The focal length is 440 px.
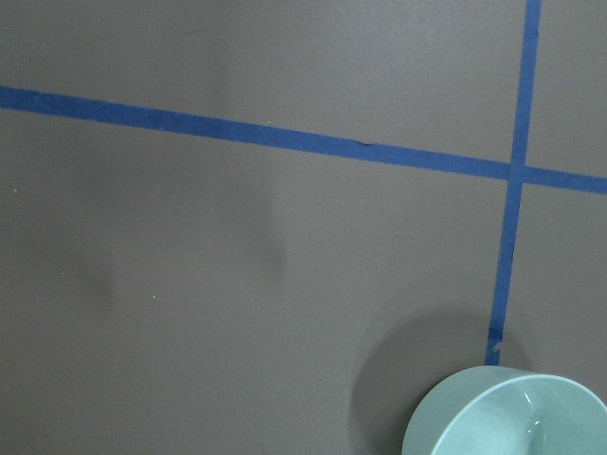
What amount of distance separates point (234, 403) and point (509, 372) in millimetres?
146

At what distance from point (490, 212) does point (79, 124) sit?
226mm

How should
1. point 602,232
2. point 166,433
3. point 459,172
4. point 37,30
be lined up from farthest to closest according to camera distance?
point 602,232 → point 459,172 → point 166,433 → point 37,30

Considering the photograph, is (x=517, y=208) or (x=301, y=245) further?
(x=517, y=208)

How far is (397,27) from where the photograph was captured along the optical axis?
0.783 feet

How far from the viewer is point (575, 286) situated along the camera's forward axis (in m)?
0.273

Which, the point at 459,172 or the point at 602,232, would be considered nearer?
the point at 459,172

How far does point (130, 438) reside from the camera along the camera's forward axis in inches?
8.91

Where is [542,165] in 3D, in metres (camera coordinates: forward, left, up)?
(0.262, -0.143, 0.038)

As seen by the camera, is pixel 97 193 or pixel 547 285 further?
pixel 547 285

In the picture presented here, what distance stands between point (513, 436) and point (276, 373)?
5.95 inches

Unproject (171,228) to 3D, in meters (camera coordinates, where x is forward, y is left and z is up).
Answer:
(0.224, 0.067, 0.000)

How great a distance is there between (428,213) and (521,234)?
2.43 inches

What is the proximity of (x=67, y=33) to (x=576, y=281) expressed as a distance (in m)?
0.314

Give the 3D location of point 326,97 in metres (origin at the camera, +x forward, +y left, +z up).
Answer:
(0.234, -0.012, 0.070)

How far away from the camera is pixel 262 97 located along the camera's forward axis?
0.228 m

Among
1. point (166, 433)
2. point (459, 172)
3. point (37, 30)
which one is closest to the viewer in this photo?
point (37, 30)

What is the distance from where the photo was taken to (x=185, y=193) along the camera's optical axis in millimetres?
224

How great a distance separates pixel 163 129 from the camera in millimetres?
220

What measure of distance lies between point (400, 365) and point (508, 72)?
0.591 feet

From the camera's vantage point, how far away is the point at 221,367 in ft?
0.765

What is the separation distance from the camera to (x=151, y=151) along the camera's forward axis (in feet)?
0.719

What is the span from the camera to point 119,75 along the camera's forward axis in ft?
0.701
